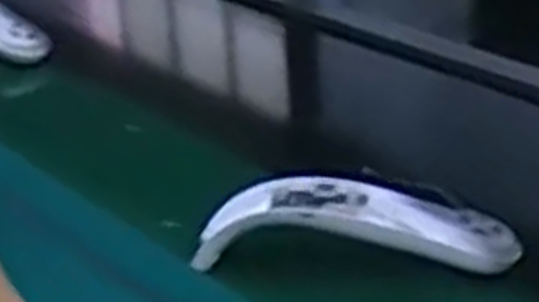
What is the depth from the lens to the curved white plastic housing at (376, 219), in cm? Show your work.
Edge pixels: (198, 240), (522, 244)
True span parallel to the image plane: about 20.1 cm
Apparent span = sqrt((522 - 198)^2 + (244 - 240)^2) = 324 px
Focal length: about 1220 px
Distance = focal length * true span / apparent span = 1220 * 20.1 / 324 = 75.7 cm
